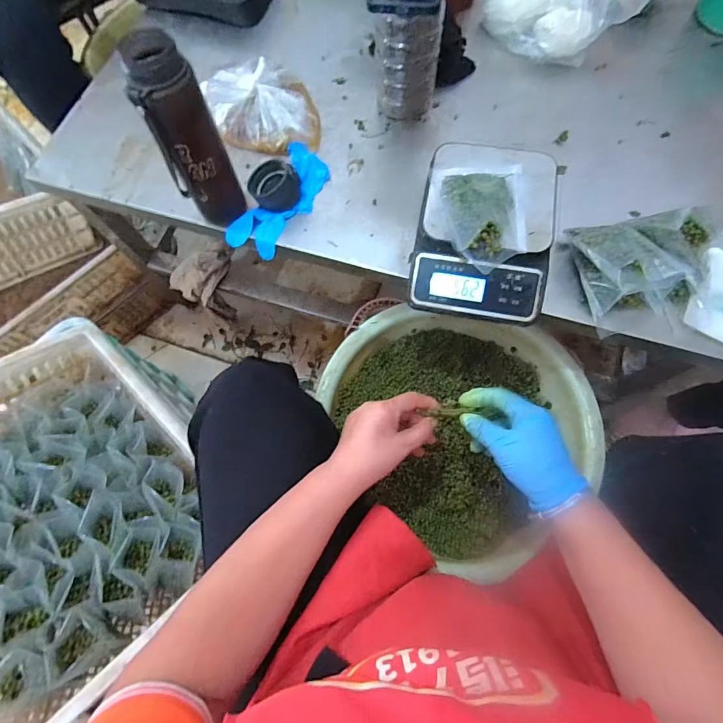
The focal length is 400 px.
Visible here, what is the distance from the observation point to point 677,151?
539 millimetres

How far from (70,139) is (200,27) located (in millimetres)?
293

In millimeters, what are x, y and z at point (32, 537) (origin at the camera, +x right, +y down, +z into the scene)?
(-410, 219, 500)

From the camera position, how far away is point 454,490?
545mm

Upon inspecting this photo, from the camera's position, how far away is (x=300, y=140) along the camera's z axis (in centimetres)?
55.2

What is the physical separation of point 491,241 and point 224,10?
24.18 inches

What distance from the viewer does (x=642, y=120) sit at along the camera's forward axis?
0.557 meters

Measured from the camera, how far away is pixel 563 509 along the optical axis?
0.336 meters

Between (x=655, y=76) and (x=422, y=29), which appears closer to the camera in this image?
(x=422, y=29)

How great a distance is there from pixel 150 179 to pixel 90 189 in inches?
3.19

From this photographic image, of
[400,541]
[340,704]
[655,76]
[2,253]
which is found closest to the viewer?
[340,704]

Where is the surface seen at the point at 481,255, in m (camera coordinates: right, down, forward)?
(0.132, -0.116, 0.441)

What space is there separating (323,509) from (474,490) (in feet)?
0.855

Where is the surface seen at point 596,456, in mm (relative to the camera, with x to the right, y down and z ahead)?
(306, 123, 522)

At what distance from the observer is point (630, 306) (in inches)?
17.61

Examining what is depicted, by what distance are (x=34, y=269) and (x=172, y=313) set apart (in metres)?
0.270

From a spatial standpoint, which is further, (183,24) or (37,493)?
(183,24)

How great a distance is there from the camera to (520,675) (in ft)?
0.831

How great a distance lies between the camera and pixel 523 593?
0.422 m

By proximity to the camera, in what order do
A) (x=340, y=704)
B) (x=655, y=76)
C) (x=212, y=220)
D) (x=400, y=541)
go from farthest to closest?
(x=655, y=76) → (x=212, y=220) → (x=400, y=541) → (x=340, y=704)

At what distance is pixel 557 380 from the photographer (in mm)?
575

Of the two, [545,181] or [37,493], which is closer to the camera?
[545,181]

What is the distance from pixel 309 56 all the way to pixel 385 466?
657mm
